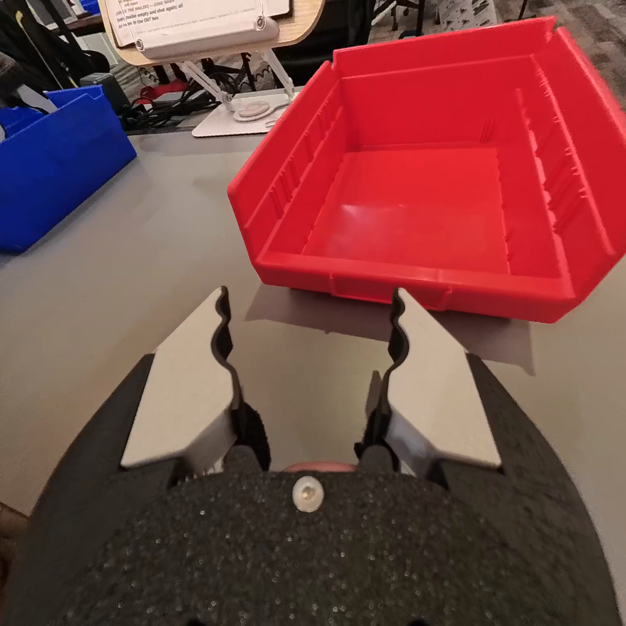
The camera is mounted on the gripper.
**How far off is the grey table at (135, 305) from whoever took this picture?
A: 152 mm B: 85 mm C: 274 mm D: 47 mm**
C: 274 mm

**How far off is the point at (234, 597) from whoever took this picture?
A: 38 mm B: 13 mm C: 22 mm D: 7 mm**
A: 38 mm

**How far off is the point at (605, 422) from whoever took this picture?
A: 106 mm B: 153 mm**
B: 153 mm

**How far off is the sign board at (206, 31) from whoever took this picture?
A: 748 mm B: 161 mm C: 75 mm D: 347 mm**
D: 347 mm

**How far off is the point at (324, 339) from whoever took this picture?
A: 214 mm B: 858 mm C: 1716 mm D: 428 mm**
A: 214 mm

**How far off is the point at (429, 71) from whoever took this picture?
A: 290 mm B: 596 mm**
A: 290 mm

